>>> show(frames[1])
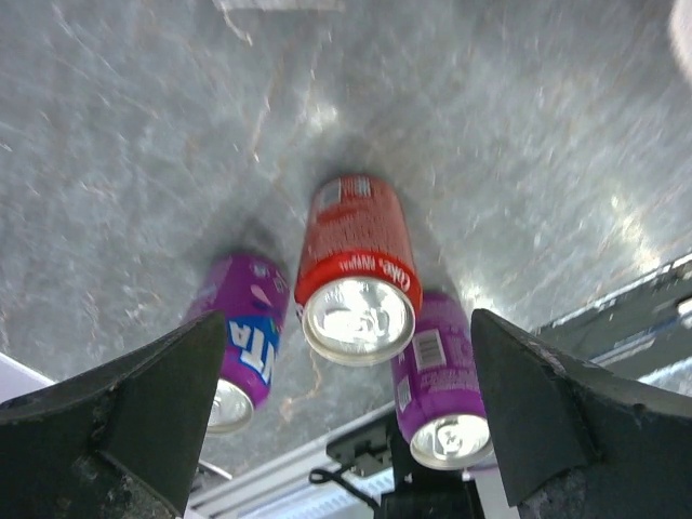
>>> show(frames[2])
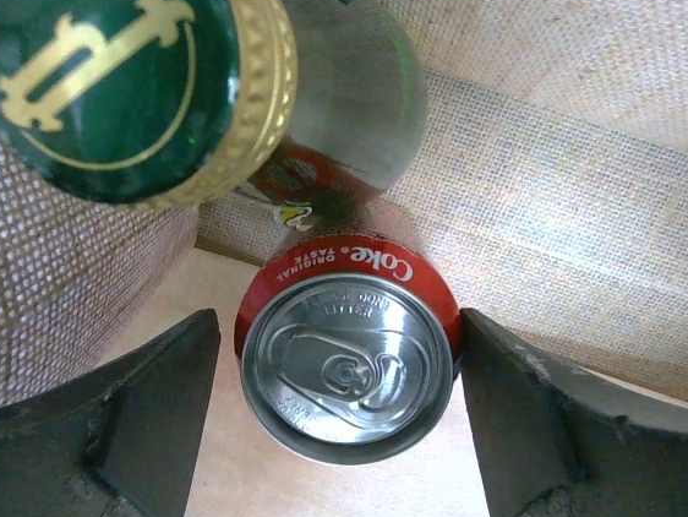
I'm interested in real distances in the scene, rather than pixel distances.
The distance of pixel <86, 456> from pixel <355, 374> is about 61 mm.
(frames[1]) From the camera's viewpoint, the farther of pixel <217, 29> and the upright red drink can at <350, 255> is pixel <217, 29>.
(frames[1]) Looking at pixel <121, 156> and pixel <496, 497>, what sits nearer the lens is pixel <121, 156>.
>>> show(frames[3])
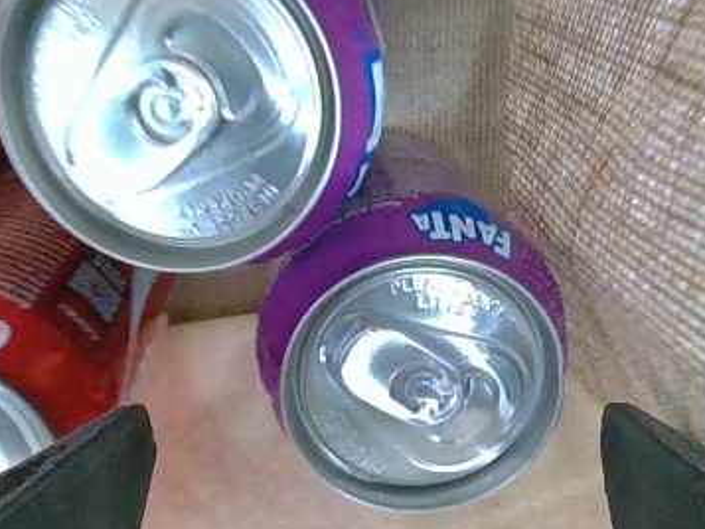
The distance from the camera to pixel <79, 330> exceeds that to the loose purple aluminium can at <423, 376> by 28 mm.
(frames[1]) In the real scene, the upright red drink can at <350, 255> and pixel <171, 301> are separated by 206 mm, point to point.
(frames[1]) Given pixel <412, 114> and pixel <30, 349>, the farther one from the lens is pixel <30, 349>.
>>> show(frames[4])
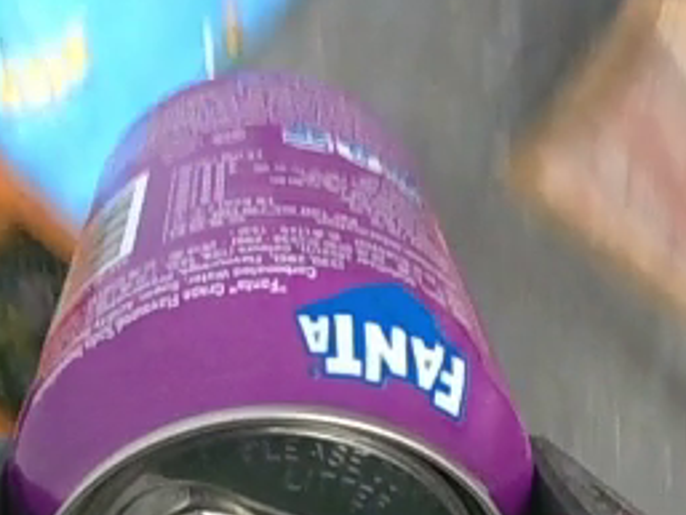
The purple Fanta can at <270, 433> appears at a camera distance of 99 mm.
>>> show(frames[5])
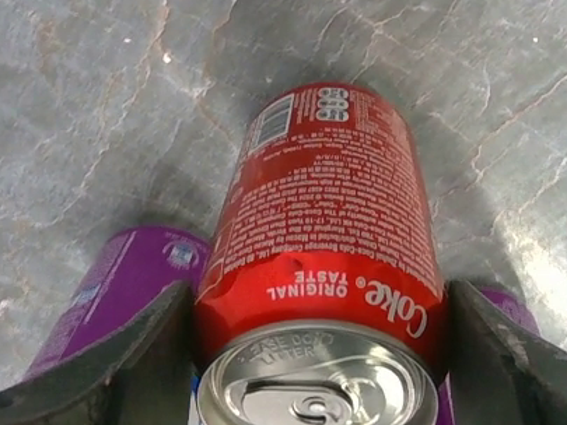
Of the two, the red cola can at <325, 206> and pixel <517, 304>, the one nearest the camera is the red cola can at <325, 206>.
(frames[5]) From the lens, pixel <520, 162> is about 210 mm away.
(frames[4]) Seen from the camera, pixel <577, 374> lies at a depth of 492 mm.
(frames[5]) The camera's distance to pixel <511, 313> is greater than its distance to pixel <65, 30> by 36 mm.
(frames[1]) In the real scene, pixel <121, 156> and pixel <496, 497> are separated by 530 mm, point to point.
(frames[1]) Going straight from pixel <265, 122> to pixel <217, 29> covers 55 mm.
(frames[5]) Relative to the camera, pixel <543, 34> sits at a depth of 180 mm.
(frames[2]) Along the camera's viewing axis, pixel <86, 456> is 73 mm out.
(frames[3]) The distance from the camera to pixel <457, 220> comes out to 137 mm.
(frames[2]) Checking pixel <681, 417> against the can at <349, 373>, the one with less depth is pixel <681, 417>.
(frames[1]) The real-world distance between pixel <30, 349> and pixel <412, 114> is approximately 376 mm.
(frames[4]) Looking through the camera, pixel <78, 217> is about 514 mm away.
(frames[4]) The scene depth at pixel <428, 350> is 112 mm.
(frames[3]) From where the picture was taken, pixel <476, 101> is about 234 mm away.
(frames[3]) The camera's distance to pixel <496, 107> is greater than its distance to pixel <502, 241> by 98 mm.
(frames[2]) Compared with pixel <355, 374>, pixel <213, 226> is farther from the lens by 118 mm.
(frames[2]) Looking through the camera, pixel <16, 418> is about 72 mm away.
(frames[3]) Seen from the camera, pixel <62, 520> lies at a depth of 106 mm.
